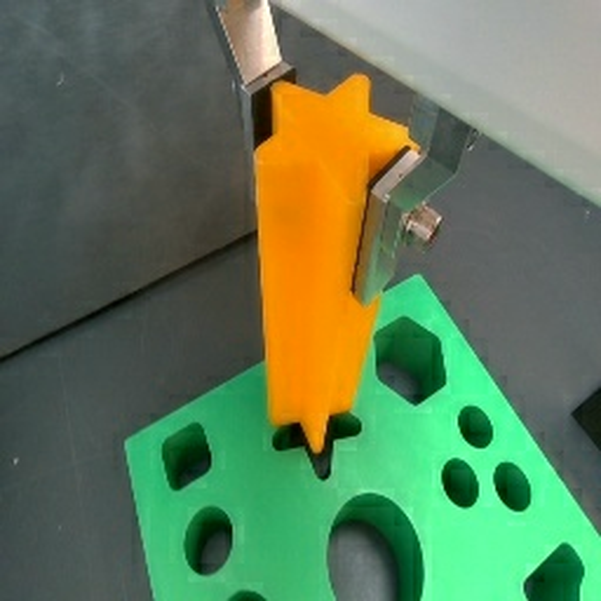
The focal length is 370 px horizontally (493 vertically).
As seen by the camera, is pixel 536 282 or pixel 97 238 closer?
pixel 97 238

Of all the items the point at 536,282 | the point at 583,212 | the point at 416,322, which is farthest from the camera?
the point at 583,212

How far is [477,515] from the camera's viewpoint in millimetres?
211

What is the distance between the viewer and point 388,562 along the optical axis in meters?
0.240

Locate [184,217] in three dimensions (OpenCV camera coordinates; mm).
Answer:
(-101, -60, 340)

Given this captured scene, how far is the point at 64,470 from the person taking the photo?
26.5 cm

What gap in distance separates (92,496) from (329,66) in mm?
360

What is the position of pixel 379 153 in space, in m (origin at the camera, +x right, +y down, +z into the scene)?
(0.028, -0.036, 0.119)

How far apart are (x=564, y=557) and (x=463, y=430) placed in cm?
7.3

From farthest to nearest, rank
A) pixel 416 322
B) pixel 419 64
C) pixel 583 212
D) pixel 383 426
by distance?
pixel 583 212 > pixel 416 322 > pixel 383 426 > pixel 419 64

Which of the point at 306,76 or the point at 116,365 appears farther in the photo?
the point at 306,76

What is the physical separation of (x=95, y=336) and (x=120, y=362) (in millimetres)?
33

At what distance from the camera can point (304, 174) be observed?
0.394 feet

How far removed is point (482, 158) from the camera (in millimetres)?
449

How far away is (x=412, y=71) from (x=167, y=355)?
27.8 centimetres

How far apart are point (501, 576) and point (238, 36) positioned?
23.4 centimetres

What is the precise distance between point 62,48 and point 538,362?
0.442 metres

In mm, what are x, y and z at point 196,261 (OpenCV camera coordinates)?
(-95, -30, 359)

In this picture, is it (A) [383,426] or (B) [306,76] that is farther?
(B) [306,76]

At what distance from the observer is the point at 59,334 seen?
0.318 metres

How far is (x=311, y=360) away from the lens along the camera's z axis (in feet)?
0.570

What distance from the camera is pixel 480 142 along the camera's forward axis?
46.4 cm

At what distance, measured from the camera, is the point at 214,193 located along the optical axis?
13.69 inches
